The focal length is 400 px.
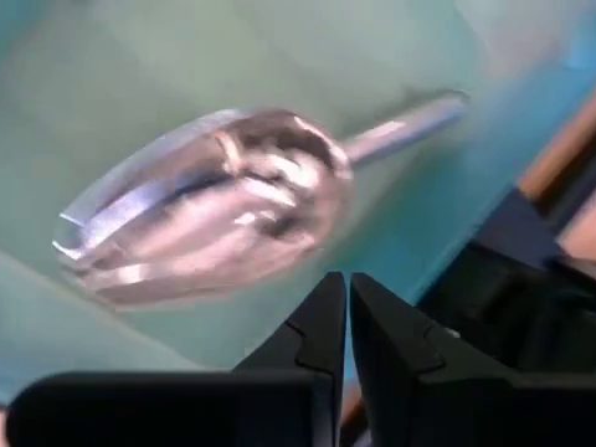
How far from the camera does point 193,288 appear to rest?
15.9 centimetres

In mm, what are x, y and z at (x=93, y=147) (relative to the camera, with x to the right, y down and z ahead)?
(-89, -33, 178)

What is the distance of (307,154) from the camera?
0.17 meters

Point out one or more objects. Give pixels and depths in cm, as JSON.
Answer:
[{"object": "steel spoon", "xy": [215, 198], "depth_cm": 15.1}]

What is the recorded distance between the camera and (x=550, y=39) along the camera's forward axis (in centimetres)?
22.7

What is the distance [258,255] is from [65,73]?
110mm

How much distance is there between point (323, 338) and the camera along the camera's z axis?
6.9cm

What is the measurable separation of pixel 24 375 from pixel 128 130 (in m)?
0.13

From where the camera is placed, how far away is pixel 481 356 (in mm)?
62

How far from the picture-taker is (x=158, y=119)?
0.598 feet

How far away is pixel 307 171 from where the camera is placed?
167 millimetres

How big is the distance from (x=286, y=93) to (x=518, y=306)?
5.45 inches

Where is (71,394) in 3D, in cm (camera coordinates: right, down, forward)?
(-1.9, 1.4, 3.4)

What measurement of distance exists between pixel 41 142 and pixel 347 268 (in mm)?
157

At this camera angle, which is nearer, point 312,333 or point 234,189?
point 312,333

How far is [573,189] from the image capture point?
0.25 meters

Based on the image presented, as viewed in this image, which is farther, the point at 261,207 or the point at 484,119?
the point at 484,119

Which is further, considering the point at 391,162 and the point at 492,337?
the point at 391,162
